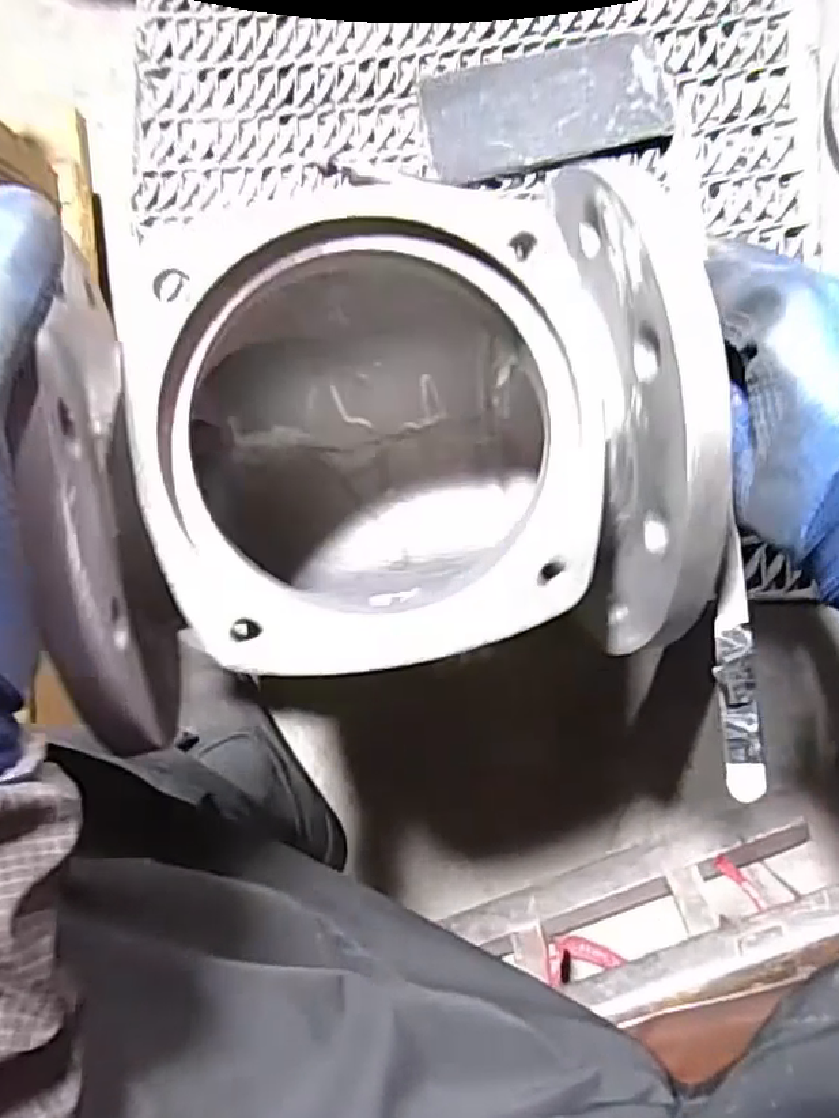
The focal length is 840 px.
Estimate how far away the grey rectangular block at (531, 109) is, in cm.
46.2
